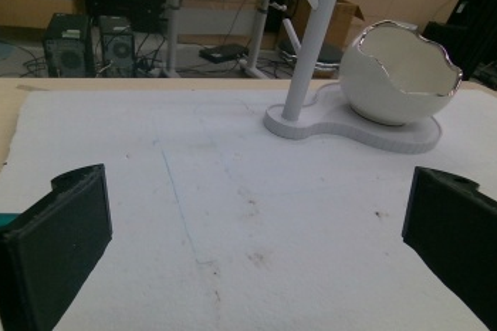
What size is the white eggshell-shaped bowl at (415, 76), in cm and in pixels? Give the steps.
True span ≈ 12.6 cm
Edge pixels: (347, 50), (445, 105)
Span in the image = √((445 − 347)² + (105 − 50)²) = 112 px
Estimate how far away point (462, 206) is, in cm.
7.2
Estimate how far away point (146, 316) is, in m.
0.18
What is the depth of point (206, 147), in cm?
31.6
